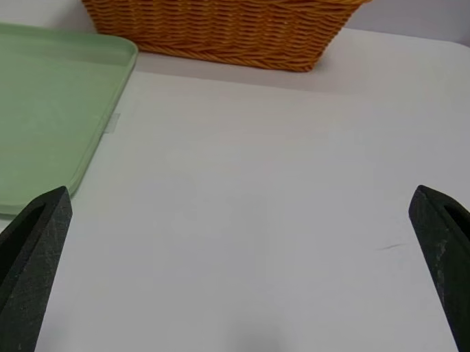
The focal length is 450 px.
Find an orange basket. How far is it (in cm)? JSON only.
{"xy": [259, 19], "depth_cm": 40.5}
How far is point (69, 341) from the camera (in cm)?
20.2
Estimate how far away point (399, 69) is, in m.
0.485
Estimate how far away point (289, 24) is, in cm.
40.6
